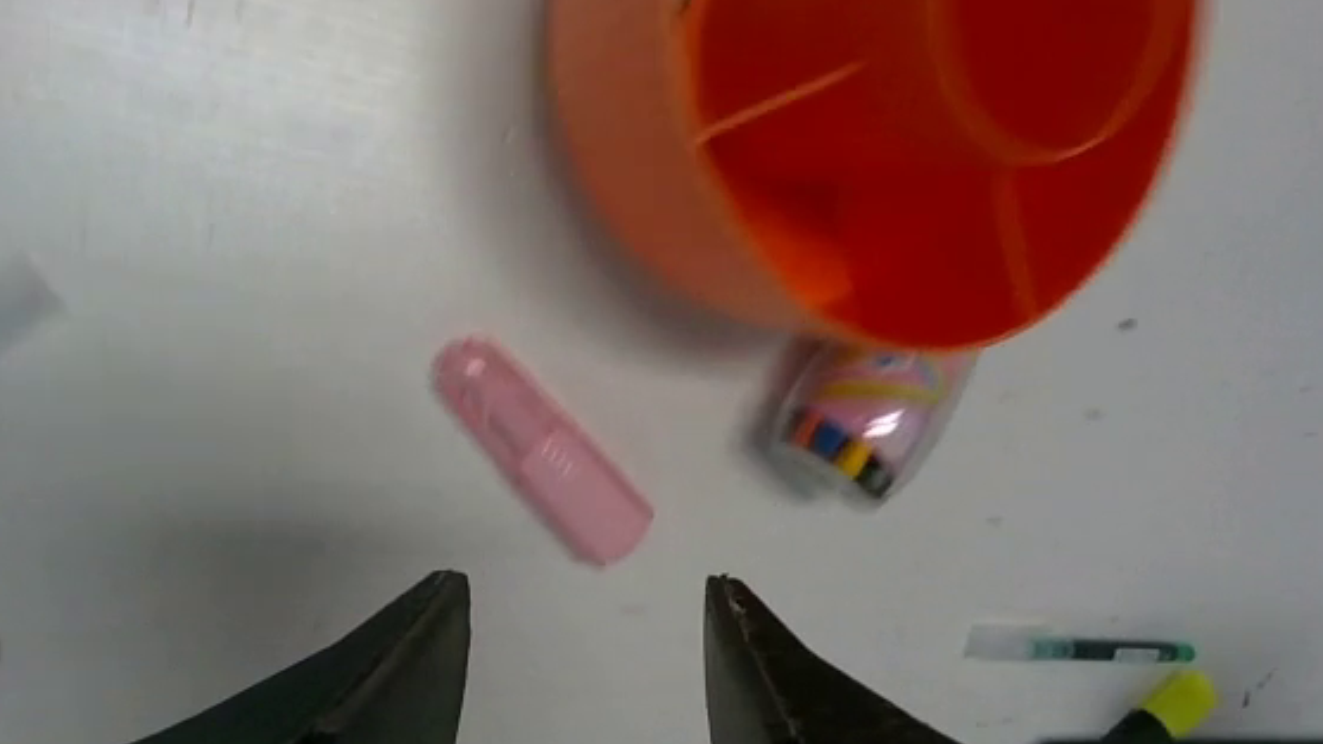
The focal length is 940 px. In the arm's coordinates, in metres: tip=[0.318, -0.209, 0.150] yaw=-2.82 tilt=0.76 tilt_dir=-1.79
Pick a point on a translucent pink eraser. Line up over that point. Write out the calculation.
Translucent pink eraser: pixel (542, 450)
Spot straight below the gripper: (389, 440)
Gap right in the picture ≈ 0.044 m
Gap up in the picture ≈ -0.005 m
Picture right, in the arm's axes = (cos(yaw), sin(yaw)) = (cos(-2.82), sin(-2.82)) = (-0.949, -0.316)
Picture up, in the arm's axes = (-sin(yaw), cos(yaw)) = (0.316, -0.949)
Move = gap right × picture right + gap up × picture up = 0.044 × (-0.949, -0.316) + (-0.005) × (0.316, -0.949) = (-0.043, -0.009) m
Target = tip + move = (0.318, -0.209) + (-0.043, -0.009) = (0.275, -0.218) m
Distance to move = √((-0.043)² + (-0.009)²) = 0.044 m
Lined up to begin with (within 0.02 m)? 0.044 ≥ 0.02, so no
